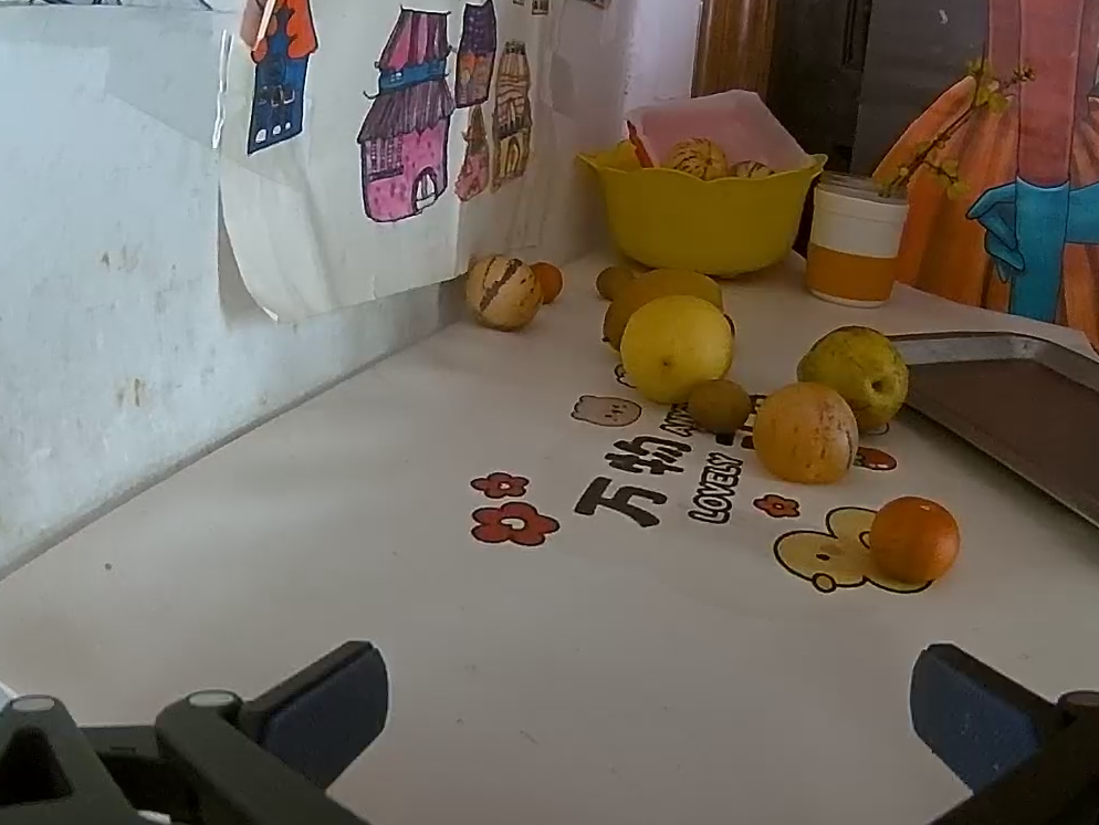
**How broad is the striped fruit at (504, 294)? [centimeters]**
Approximately 4.6 cm

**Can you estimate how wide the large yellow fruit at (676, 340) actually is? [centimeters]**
Approximately 5.7 cm

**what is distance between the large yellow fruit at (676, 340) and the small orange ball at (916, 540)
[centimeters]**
Approximately 16.5 cm

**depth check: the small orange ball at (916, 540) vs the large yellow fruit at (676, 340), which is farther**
The large yellow fruit

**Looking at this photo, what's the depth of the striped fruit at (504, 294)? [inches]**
Approximately 19.0 in

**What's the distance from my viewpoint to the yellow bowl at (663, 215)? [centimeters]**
Approximately 64.7 cm

